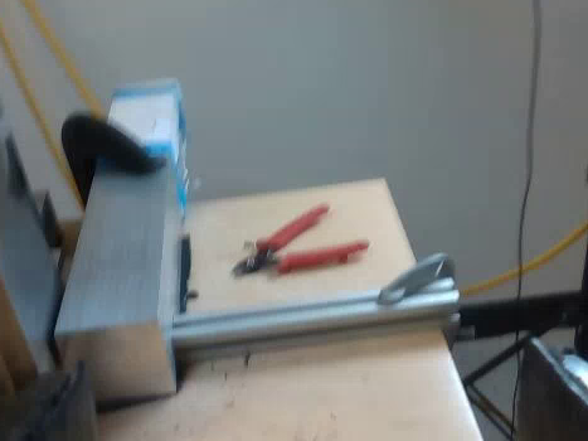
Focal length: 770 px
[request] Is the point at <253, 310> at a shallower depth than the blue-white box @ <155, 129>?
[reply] yep
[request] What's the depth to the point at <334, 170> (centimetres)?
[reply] 151.0 centimetres
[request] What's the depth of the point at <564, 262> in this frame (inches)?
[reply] 67.5 inches
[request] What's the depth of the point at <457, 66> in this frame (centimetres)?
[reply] 141.9 centimetres
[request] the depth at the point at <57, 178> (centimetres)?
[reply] 142.5 centimetres
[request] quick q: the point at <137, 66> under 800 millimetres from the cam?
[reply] nope
